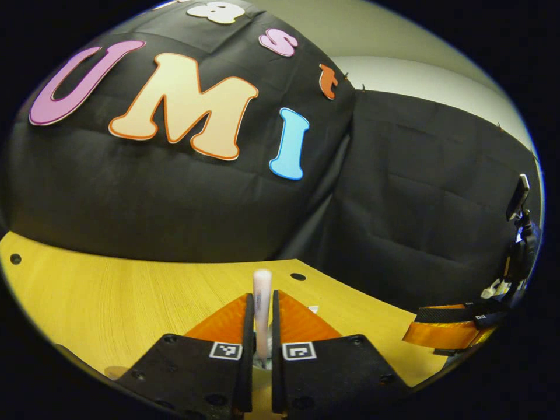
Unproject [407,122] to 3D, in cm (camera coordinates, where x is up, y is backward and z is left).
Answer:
(47.5, -63.7, -61.2)

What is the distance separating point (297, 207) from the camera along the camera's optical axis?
0.722 metres

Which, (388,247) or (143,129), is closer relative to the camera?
(143,129)

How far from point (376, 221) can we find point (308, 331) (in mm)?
792

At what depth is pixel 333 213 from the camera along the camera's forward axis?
0.898 metres

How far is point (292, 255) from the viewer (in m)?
0.810

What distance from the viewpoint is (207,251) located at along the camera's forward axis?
51.0 cm

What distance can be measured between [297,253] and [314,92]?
0.827 metres

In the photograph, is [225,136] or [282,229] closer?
[225,136]

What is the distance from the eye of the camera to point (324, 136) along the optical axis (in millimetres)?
742

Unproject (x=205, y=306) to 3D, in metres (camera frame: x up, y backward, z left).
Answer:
(-0.218, -0.303, 0.147)

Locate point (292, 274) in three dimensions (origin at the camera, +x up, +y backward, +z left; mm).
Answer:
(-241, -583, -44)

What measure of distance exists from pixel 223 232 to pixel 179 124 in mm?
363

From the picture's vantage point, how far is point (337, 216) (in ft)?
2.903

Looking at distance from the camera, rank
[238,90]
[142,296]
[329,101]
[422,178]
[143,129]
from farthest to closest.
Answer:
[329,101], [422,178], [238,90], [143,129], [142,296]

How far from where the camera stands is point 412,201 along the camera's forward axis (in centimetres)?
65.3

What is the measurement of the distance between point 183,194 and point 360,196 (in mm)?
733

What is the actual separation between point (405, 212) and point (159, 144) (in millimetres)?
896

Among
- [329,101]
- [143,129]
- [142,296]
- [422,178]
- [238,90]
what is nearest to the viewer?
[142,296]

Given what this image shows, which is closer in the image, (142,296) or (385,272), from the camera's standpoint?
(142,296)

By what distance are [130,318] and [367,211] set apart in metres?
0.906

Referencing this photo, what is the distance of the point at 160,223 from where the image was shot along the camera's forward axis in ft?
1.304

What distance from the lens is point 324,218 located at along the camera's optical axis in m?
0.904
